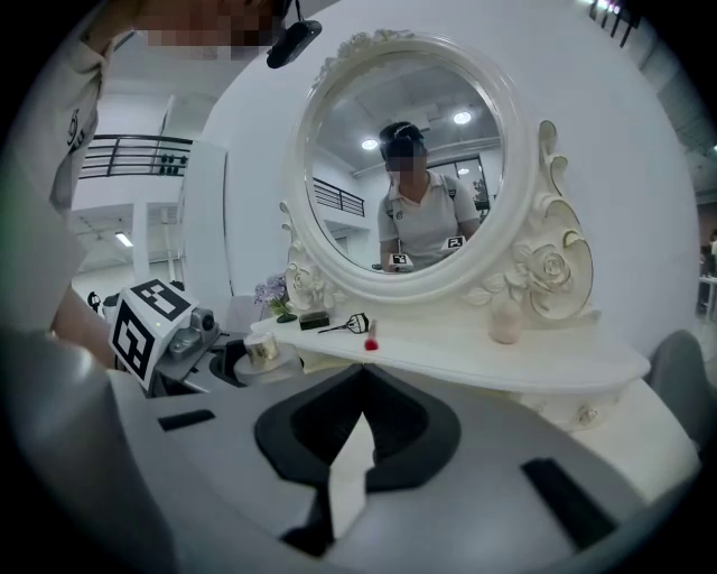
Question: the camera and the point at (299, 169) more than 0.6 m apart? Answer in JSON.
Answer: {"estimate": false}

Question: the camera and the pale bottle at (505, 323) more than 0.1 m apart? Answer in JSON.
Answer: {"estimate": true}

Question: the camera and the point at (489, 230) more than 0.087 m apart? Answer in JSON.
Answer: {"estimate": true}

Question: the camera and the point at (318, 359) more than 0.7 m apart? Answer in JSON.
Answer: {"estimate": false}

Question: the camera and the point at (332, 339) more than 0.2 m apart? Answer in JSON.
Answer: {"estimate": true}

Question: the camera and the point at (361, 303) more than 0.53 m apart? Answer in JSON.
Answer: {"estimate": false}

Question: If I'm looking through this camera, how far away is the point at (357, 336) (m)? A rough figure will do. Answer in JSON.
Answer: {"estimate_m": 0.29}

